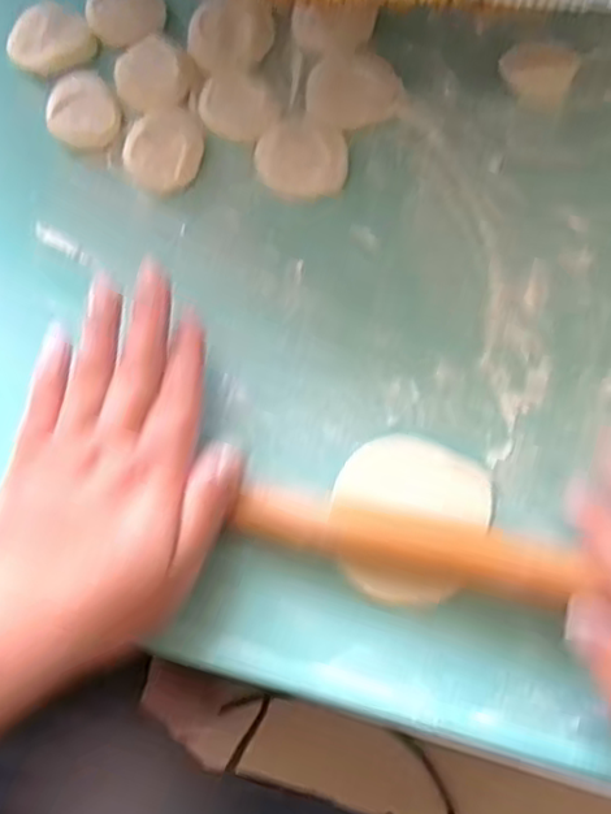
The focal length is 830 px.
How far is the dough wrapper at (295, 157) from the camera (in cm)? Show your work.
Edge pixels: (254, 157), (348, 157)
Actual span: about 4.4 cm
Span in the image = 348 - 254 = 94 px
Depth = focal length * actual span / span in the image = 830 * 4.4 / 94 = 38.9 cm
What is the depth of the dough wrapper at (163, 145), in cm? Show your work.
Edge pixels: (163, 108), (163, 195)
Actual span: about 4.0 cm
Span in the image = 195 - 108 = 87 px
Depth = focal length * actual span / span in the image = 830 * 4.0 / 87 = 38.2 cm
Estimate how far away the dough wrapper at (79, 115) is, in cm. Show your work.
Edge pixels: (83, 70), (83, 150)
Actual span: about 3.8 cm
Span in the image = 150 - 70 = 80 px
Depth = focal length * actual span / span in the image = 830 * 3.8 / 80 = 39.4 cm
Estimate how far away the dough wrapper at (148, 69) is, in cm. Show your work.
Edge pixels: (152, 34), (151, 110)
Actual span: about 3.6 cm
Span in the image = sqrt((152 - 151)^2 + (110 - 34)^2) = 76 px
Depth = focal length * actual span / span in the image = 830 * 3.6 / 76 = 39.3 cm
